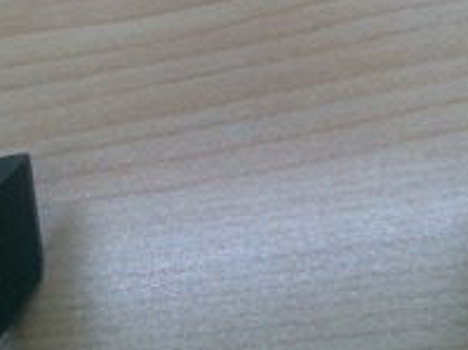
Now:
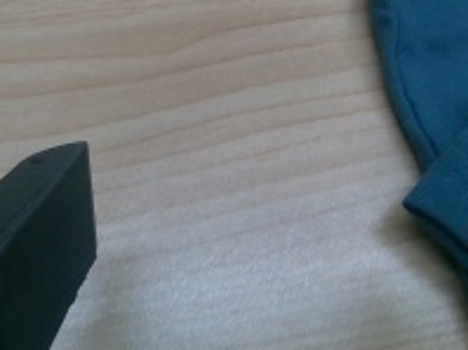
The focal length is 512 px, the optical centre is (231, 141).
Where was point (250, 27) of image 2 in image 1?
out of view
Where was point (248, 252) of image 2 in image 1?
[354, 146]
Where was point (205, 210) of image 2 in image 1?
[302, 100]
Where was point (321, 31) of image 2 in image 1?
out of view
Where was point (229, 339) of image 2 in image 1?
[336, 240]
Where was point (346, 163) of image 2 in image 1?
[467, 51]
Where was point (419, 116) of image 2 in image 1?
out of view
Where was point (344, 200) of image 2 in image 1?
[467, 92]
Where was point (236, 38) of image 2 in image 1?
out of view
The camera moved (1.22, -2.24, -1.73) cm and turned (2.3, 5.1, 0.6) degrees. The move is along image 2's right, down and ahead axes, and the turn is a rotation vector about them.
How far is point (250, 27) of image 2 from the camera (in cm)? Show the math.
In image 1: out of view, so can't triangulate
Depth by eye ≈ 16.2 cm
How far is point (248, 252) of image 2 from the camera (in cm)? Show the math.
In image 1: (354, 146)
Lens distortion: small
With the camera's turn undone = (354, 146) rotated by (-2.3, -5.1, -0.6) degrees = (307, 165)
Parallax in y = 165 − 252 = -87 px
Pixels from centre = 165 − 141 = 24 px
Depth = (focal length × move down − pixels from centre × move ahead) ÷ parallax = (512 × (-2.24) − 24 × (-1.73)) ÷ (-87) = (-1146.88 − (-41.52)) ÷ (-87) = -1105.36 ÷ (-87) = 12.7 cm
